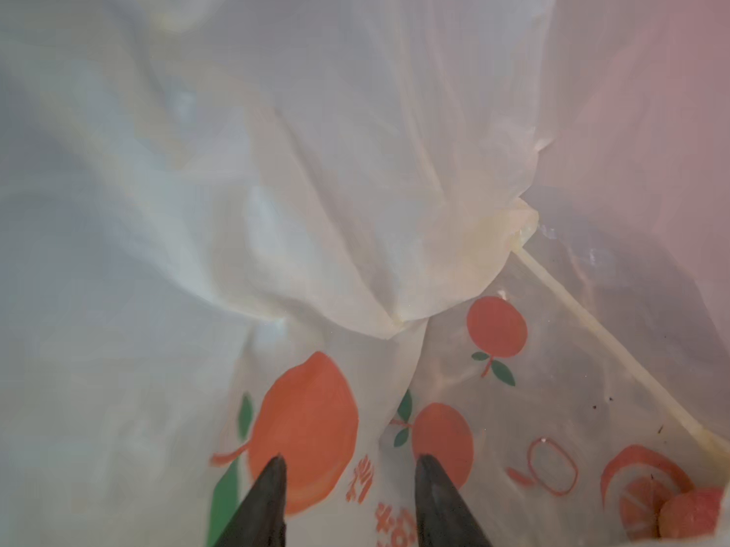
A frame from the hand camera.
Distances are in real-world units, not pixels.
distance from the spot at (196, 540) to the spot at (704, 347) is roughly 38cm
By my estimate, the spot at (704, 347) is 27cm from the camera.
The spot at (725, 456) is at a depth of 24cm.
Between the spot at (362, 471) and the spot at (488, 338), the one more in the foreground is the spot at (362, 471).
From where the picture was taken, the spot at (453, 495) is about 8cm away.
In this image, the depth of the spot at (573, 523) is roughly 21cm.
